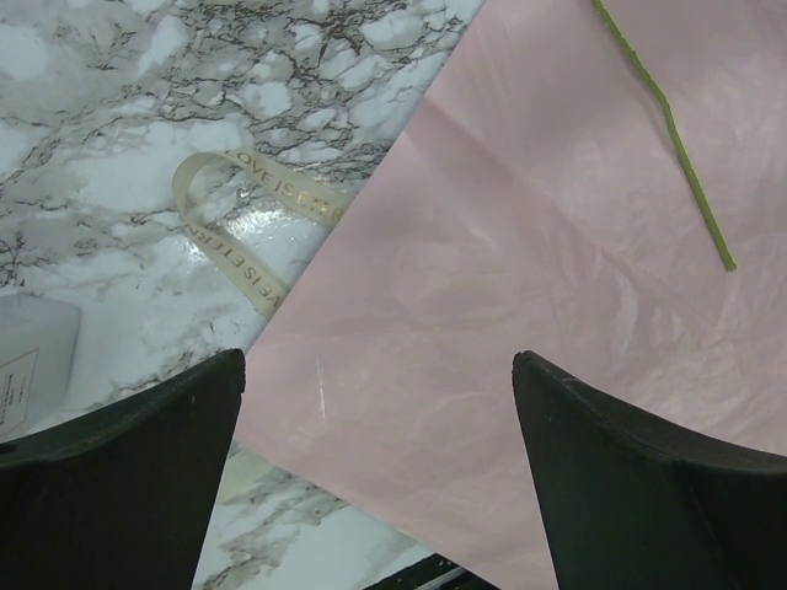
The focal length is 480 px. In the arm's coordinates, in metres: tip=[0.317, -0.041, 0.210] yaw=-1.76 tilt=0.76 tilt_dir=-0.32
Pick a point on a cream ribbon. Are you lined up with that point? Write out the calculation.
Cream ribbon: pixel (312, 199)
Spot straight below the gripper: (354, 295)
Error right in the picture: about -0.027 m
Error up in the picture: about 0.065 m
Picture right, in the arm's axes = (cos(yaw), sin(yaw)) = (cos(-1.76), sin(-1.76)) = (-0.188, -0.982)
Picture up, in the arm's axes = (-sin(yaw), cos(yaw)) = (0.982, -0.188)
Move = error right * picture right + error up * picture up = -0.027 * (-0.188, -0.982) + 0.065 * (0.982, -0.188) = (0.069, 0.014) m
Target = tip + move = (0.317, -0.041) + (0.069, 0.014) = (0.386, -0.027) m
Length of the move = sqrt(0.069^2 + 0.014^2) = 0.070 m
Lined up (within 0.02 m)? 0.070 >= 0.02, so no
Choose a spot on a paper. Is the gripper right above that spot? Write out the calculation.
Paper: pixel (525, 220)
Spot straight below the gripper: (354, 295)
Error right in the picture: about 0.123 m
Error up in the picture: about 0.051 m
Picture right, in the arm's axes = (cos(yaw), sin(yaw)) = (cos(-1.76), sin(-1.76)) = (-0.188, -0.982)
Picture up, in the arm's axes = (-sin(yaw), cos(yaw)) = (0.982, -0.188)
Move = error right * picture right + error up * picture up = 0.123 * (-0.188, -0.982) + 0.051 * (0.982, -0.188) = (0.027, -0.130) m
Target = tip + move = (0.317, -0.041) + (0.027, -0.130) = (0.344, -0.171) m
Length of the move = sqrt(0.027^2 + (-0.130)^2) = 0.133 m
Lined up (within 0.02 m)? 0.133 >= 0.02, so no
